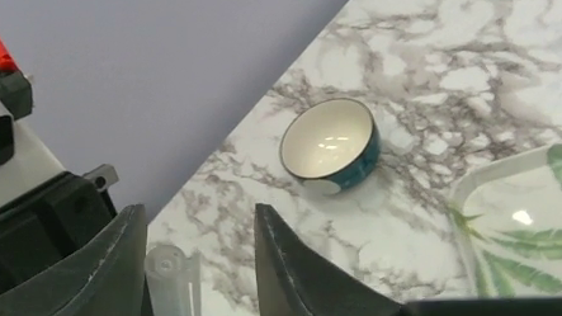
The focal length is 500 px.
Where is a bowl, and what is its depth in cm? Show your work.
Pixel: (331, 142)
Endpoints: (298, 180), (368, 110)
Span in pixels = √((368 − 298)² + (180 − 110)²) = 99 px
Physical span ≈ 11.2 cm
Depth = focal length × physical span / span in pixels = 500 × 11.2 / 99 = 56.6 cm
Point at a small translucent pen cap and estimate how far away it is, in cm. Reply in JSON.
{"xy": [173, 274], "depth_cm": 13.0}
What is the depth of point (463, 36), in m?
0.628
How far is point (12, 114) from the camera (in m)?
0.204
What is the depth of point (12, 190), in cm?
21.5
